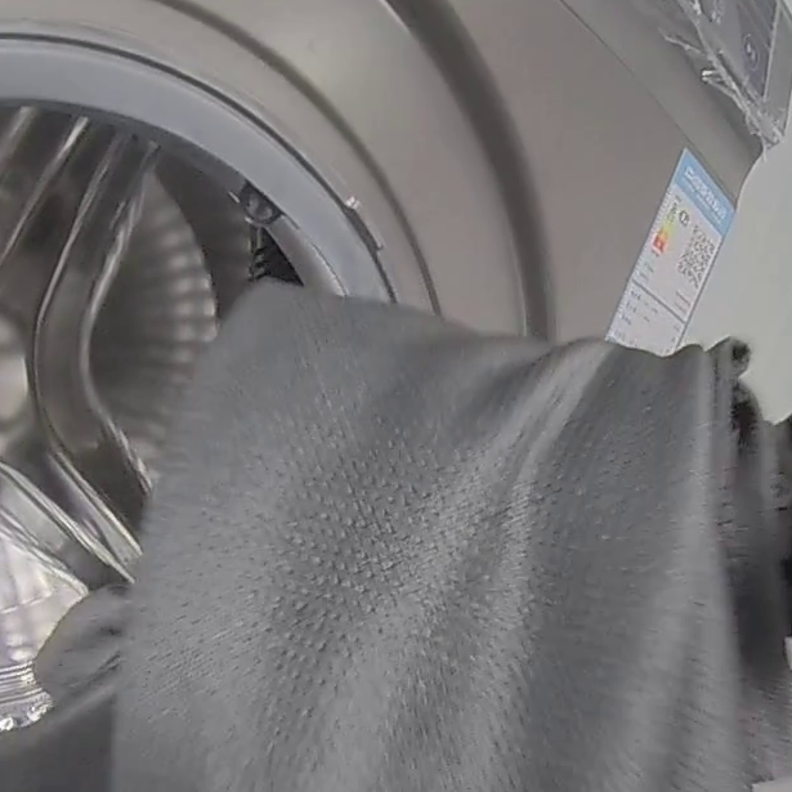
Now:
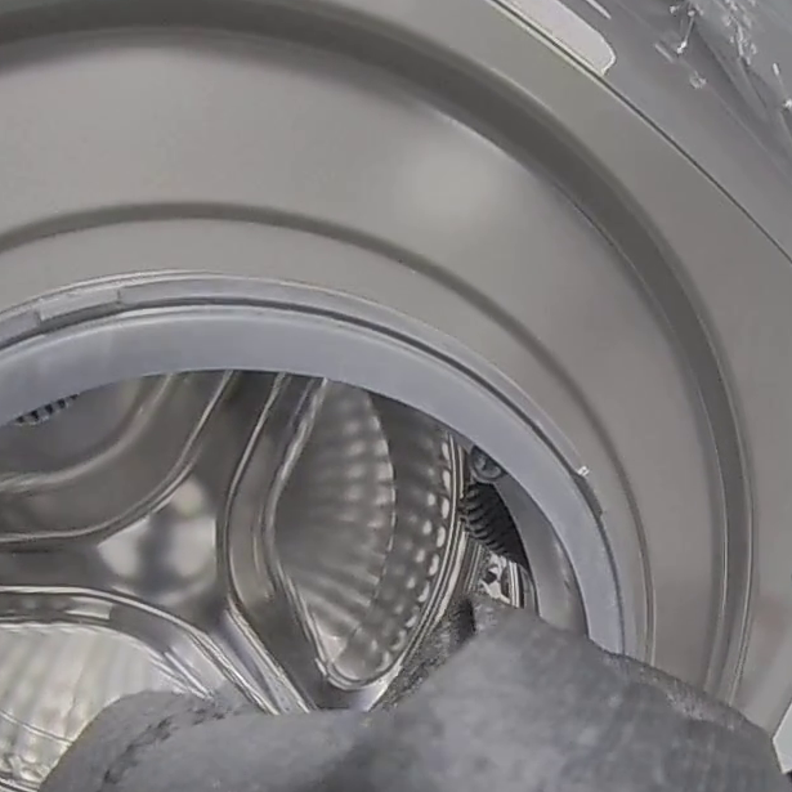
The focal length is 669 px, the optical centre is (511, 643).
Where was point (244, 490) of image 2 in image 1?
[54, 321]
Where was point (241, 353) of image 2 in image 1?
[1, 88]
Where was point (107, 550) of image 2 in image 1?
out of view
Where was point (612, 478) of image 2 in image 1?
[395, 221]
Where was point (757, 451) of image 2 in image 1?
[552, 204]
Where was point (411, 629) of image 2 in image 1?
hidden
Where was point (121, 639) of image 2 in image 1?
out of view
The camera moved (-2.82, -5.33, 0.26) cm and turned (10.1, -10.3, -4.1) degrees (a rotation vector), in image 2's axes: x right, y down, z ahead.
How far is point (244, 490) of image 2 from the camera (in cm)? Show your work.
In image 1: (54, 321)
Lens distortion: too large to triangulate
Depth: about 43.4 cm
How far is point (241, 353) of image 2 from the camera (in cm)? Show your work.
In image 1: (1, 88)
Lens distortion: too large to triangulate
Depth: about 15.1 cm
